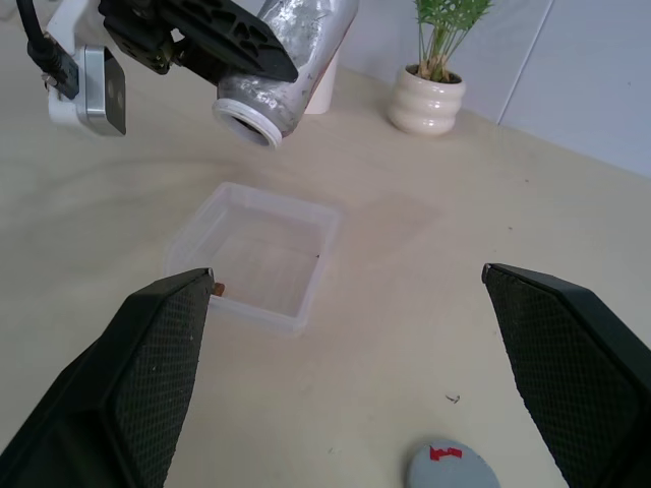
**Camera-to-point [113, 324] range, in cm?**
~6.8 cm

**Compute the depth of point [111, 100] in camera coordinates. In cm, please.**
~21.0 cm

**How far is point [230, 123] from me, looking through this camera, in cm?**
~25.0 cm

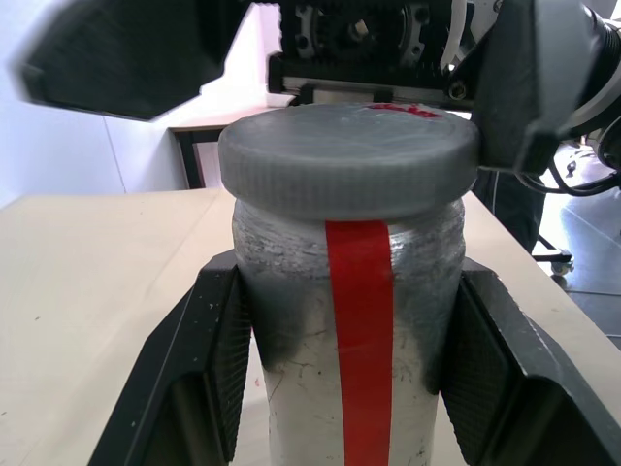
**Camera-to-point [536, 275] range, in cm?**
~39.6 cm

**Compute the depth of point [364, 336] in camera coordinates. In cm, please.**
~6.7 cm

**How far is point [410, 317] from me, looking through this camera, in cm?**
~6.7 cm

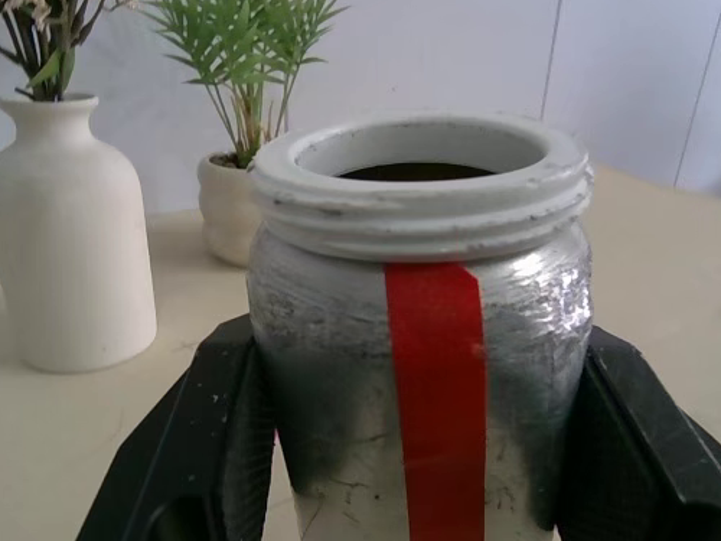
**Camera-to-point [25, 300] range, in cm?**
~29.9 cm

**Compute the depth of point [75, 302] in camera coordinates. In cm, please.**
~30.2 cm

**How far is point [470, 365] from me, looking through this camera, in cm?**
~6.2 cm

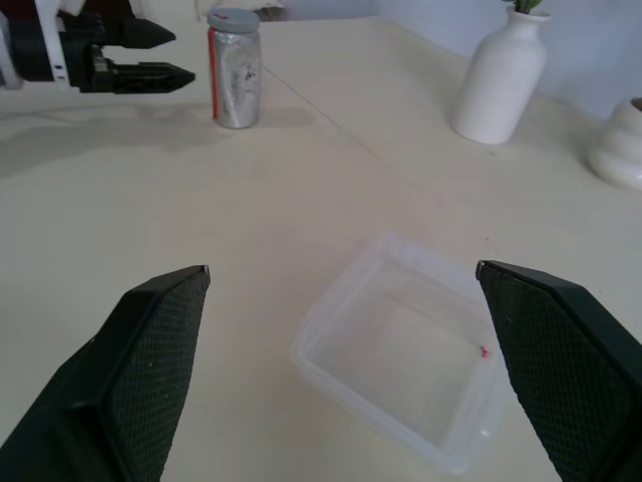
**Camera-to-point [276, 123] range, in cm?**
~46.1 cm

**Compute the depth of point [451, 459] in camera coordinates. In cm, please.**
~20.0 cm

**How far is point [523, 294] from me, looking through this camera, in cm?**
~8.1 cm

